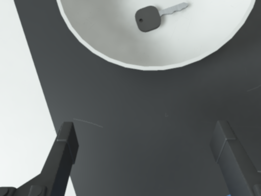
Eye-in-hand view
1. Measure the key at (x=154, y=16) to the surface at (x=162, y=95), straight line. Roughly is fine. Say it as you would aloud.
eight centimetres
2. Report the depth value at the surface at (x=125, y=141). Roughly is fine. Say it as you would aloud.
twenty-one centimetres
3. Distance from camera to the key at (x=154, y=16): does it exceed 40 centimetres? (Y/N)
N
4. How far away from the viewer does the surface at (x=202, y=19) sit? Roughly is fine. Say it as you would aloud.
twenty centimetres
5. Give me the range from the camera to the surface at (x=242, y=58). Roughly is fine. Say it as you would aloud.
twenty-one centimetres
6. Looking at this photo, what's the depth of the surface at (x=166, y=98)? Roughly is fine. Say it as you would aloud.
twenty-one centimetres
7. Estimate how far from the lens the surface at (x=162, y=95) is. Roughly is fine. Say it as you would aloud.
twenty-one centimetres
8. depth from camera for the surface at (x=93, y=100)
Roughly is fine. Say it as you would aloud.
twenty-two centimetres
